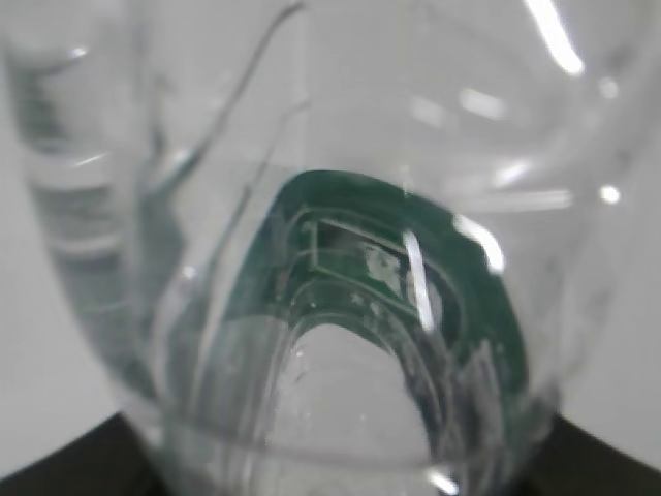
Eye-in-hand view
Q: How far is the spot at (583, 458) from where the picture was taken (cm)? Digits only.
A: 6.6
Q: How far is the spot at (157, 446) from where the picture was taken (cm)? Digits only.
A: 6.9
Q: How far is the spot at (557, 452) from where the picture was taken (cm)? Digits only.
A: 6.7
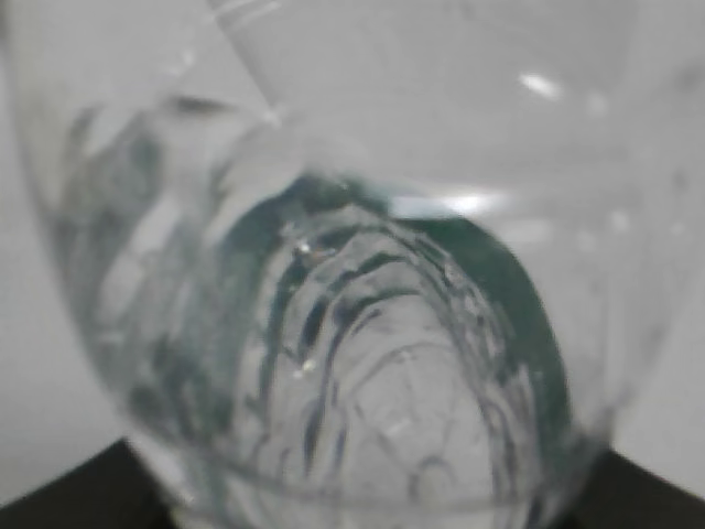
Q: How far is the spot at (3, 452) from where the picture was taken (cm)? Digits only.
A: 18.6
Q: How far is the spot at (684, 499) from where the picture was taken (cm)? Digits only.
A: 6.2
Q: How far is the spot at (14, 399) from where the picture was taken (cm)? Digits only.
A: 20.0
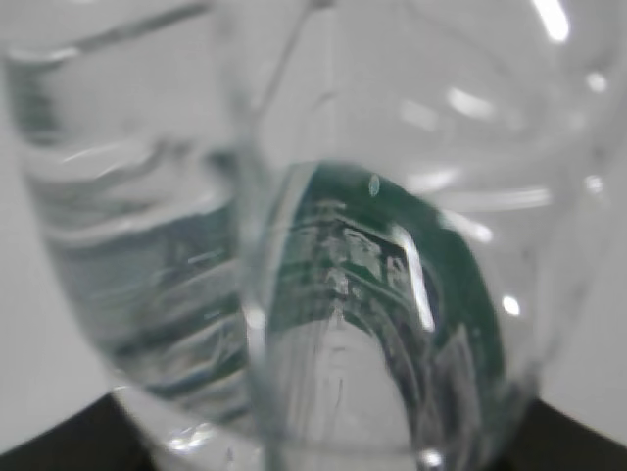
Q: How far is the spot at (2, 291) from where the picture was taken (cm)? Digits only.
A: 23.8
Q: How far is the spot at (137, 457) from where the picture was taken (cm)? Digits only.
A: 6.2
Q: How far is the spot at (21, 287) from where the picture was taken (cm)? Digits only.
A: 25.2
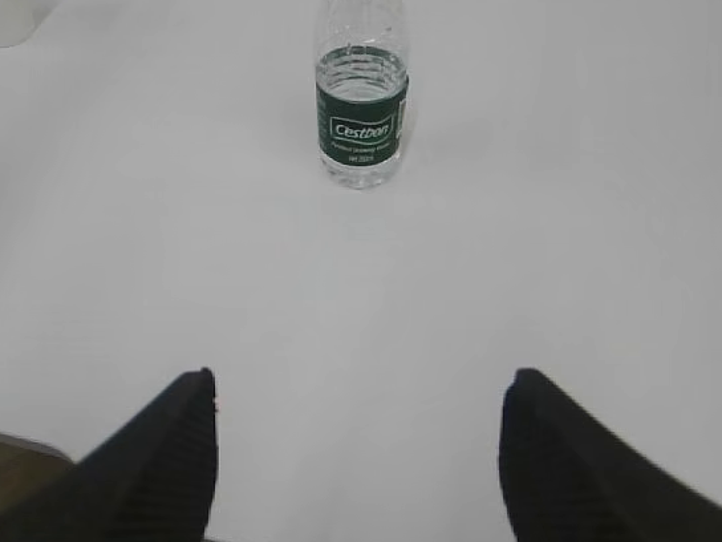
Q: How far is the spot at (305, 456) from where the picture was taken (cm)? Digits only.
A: 34.9
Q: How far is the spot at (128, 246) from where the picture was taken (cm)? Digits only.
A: 43.3
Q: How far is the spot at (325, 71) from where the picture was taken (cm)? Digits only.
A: 40.1
